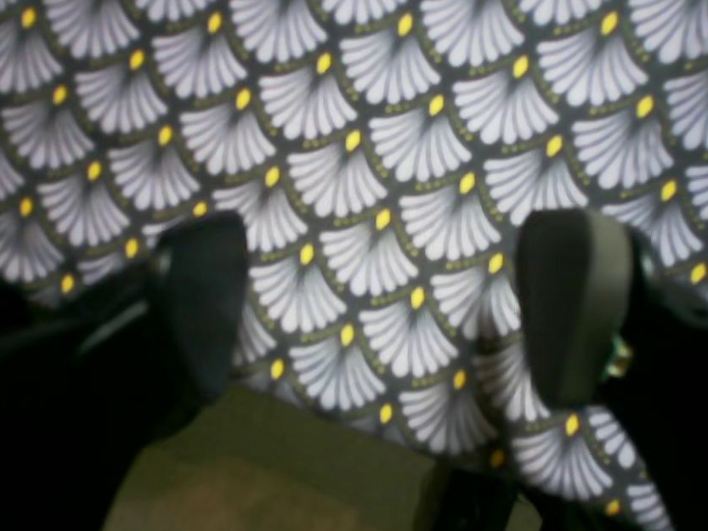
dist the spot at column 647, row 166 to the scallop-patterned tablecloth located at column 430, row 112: 6.9 cm
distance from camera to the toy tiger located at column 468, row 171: Not in frame
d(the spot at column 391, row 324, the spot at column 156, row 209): 8.9 cm
